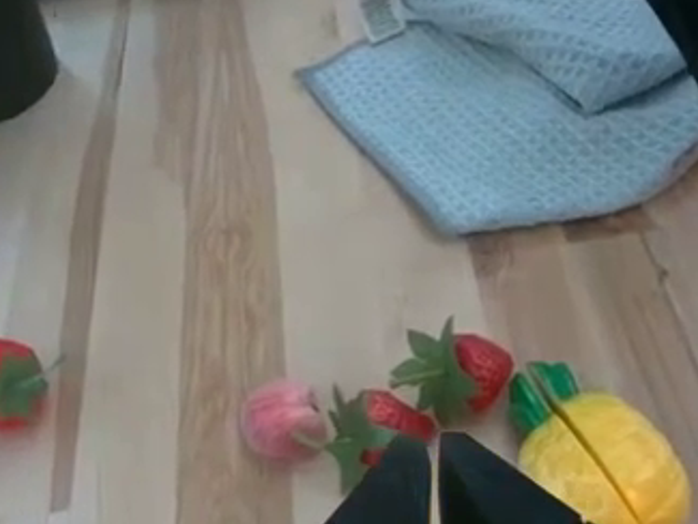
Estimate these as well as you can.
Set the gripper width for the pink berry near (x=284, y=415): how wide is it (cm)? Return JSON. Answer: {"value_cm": 3.1}
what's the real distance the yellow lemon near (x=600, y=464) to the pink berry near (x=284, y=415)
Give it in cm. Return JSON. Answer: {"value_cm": 11.2}
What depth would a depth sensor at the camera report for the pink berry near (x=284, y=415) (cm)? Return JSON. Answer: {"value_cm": 25.9}
